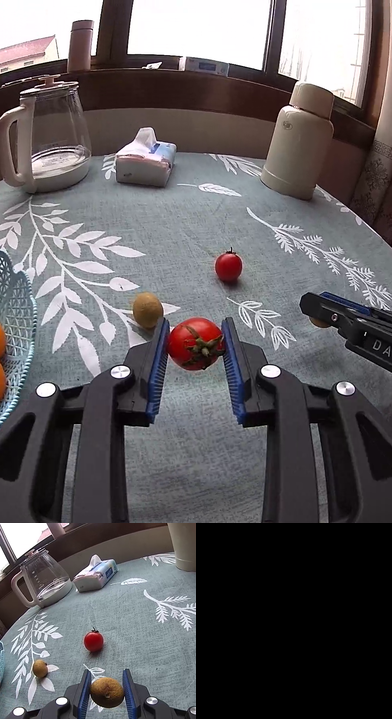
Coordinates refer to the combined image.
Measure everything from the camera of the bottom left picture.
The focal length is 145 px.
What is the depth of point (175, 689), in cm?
12.7
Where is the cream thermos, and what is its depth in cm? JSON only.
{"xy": [193, 528], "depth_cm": 21.5}
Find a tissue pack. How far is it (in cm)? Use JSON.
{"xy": [95, 575], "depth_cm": 36.8}
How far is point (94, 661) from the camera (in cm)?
20.0
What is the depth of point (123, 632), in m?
0.223
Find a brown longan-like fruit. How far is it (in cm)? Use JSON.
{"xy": [107, 692], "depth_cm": 10.6}
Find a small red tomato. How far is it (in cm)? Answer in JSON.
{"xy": [93, 641], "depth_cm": 20.5}
